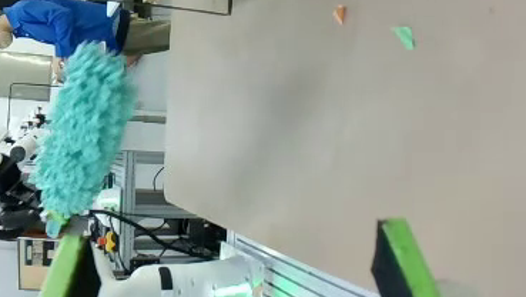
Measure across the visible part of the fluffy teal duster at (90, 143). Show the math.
Real span: about 8.8 cm
Opposite edges: (51, 131), (117, 152)
Span in pixels = sqrt((117 - 51)^2 + (152 - 131)^2) = 69 px
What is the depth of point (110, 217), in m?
2.284
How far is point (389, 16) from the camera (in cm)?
49.5
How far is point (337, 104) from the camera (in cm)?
57.8
